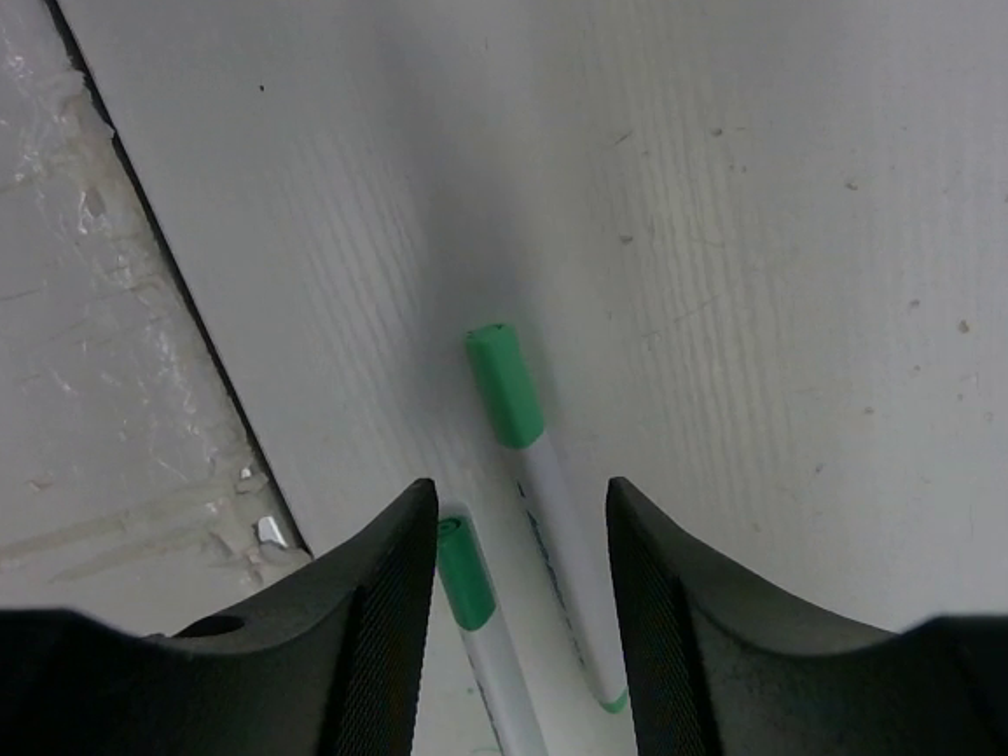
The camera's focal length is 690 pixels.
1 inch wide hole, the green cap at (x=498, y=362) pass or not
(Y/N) Y
